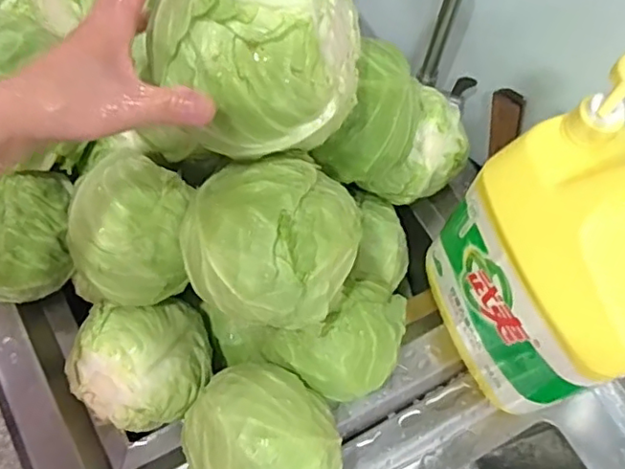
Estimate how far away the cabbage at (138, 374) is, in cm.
56.2
